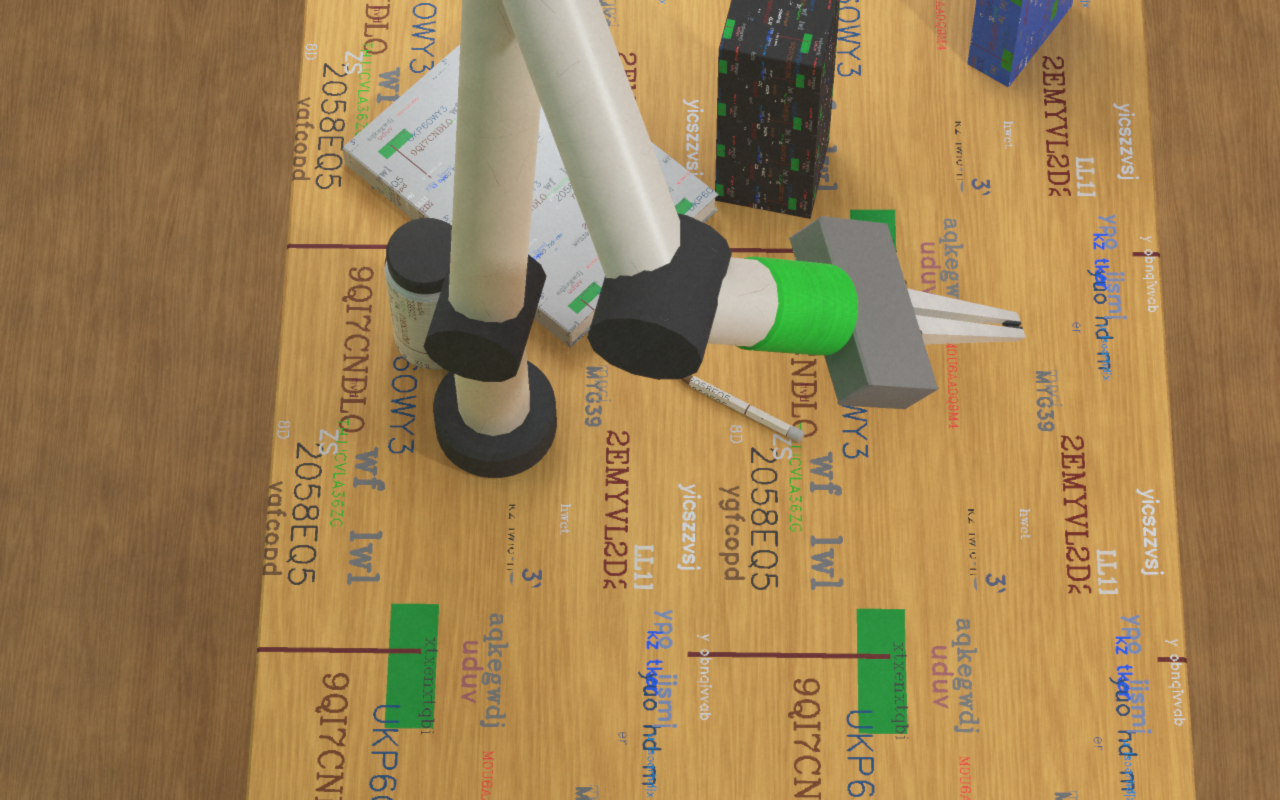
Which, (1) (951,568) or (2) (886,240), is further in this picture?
(1) (951,568)

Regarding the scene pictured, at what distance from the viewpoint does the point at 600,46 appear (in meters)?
1.883

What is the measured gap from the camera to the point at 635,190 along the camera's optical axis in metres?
1.898

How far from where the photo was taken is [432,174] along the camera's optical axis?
2.532 meters

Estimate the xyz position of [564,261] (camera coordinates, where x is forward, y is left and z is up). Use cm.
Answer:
(249.6, 5.6, 10.2)

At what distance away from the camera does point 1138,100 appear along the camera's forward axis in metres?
2.586

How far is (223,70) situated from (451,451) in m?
1.166

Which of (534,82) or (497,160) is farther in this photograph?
(497,160)

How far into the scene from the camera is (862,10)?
2626 mm

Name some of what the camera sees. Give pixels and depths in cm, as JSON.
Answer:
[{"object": "box", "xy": [775, 102], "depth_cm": 240.9}]

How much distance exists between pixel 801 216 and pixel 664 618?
13.57 inches

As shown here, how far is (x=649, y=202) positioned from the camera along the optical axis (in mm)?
1902

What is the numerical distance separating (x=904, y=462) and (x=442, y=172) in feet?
1.350

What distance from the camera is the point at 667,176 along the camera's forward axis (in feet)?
8.299

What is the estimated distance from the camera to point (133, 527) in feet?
10.637

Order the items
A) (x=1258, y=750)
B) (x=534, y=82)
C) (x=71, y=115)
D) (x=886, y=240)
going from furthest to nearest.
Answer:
(x=71, y=115), (x=1258, y=750), (x=886, y=240), (x=534, y=82)

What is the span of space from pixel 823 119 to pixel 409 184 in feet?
1.032

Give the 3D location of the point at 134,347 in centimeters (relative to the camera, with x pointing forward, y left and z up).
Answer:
(333.5, 49.8, 5.2)
